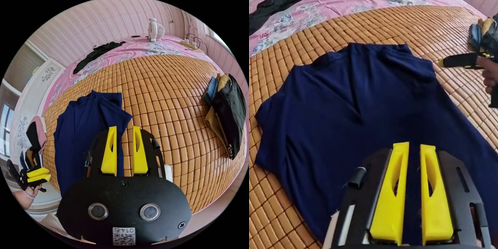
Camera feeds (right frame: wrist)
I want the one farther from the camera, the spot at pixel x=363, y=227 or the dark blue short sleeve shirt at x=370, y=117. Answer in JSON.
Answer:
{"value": "dark blue short sleeve shirt at x=370, y=117"}
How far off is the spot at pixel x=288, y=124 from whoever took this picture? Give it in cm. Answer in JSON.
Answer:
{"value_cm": 33.1}
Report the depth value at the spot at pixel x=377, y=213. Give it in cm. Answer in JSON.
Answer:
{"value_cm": 6.6}
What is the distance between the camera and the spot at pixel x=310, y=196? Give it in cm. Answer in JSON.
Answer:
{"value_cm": 27.3}
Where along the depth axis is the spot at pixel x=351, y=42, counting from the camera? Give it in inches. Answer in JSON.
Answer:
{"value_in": 17.7}
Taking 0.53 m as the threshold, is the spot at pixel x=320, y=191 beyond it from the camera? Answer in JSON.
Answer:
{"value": false}
